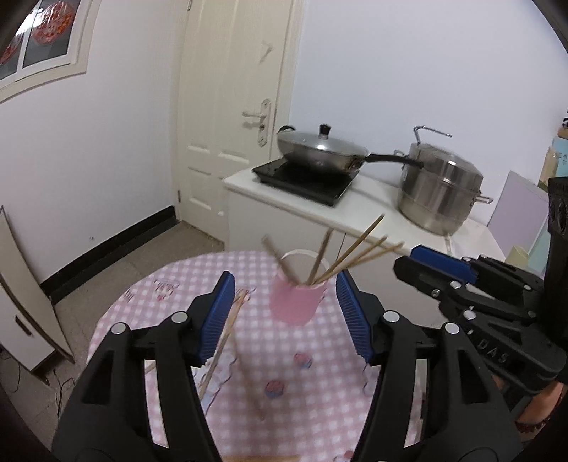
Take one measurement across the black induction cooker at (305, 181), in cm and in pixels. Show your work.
Real span ~ 28.3 cm
Opposite edges: (253, 172), (346, 189)
Span in pixels = sqrt((346 - 253)**2 + (189 - 172)**2) = 95 px
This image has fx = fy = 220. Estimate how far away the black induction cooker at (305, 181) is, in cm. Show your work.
Distance = focal length * real span / span in pixels = 220 * 28.3 / 95 = 65.5 cm
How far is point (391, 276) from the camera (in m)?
0.524
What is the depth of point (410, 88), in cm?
66.8
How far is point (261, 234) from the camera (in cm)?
67.7
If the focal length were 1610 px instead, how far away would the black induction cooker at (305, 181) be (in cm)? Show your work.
Distance = focal length * real span / span in pixels = 1610 * 28.3 / 95 = 479.6 cm
